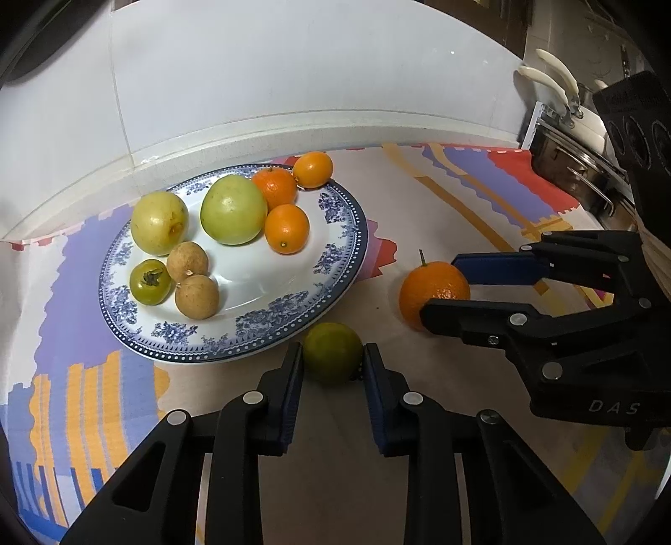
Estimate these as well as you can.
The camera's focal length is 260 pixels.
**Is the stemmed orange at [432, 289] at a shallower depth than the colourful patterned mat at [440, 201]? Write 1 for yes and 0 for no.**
1

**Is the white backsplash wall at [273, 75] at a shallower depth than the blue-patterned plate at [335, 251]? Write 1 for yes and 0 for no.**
0

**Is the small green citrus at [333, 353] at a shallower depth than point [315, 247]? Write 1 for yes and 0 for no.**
1

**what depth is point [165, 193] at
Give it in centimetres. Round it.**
15

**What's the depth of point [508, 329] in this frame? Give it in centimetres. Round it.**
8

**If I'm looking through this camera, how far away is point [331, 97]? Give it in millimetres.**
250

